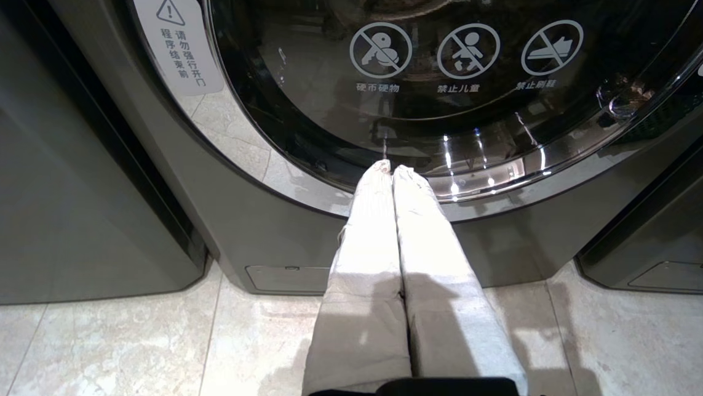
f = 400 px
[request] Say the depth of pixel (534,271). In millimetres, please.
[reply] 752
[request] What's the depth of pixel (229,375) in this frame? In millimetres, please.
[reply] 726
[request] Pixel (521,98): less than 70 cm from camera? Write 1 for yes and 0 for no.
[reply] 1
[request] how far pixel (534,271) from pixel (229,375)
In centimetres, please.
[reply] 59.8
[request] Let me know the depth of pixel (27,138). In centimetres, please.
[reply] 42.6
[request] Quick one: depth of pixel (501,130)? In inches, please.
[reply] 17.0
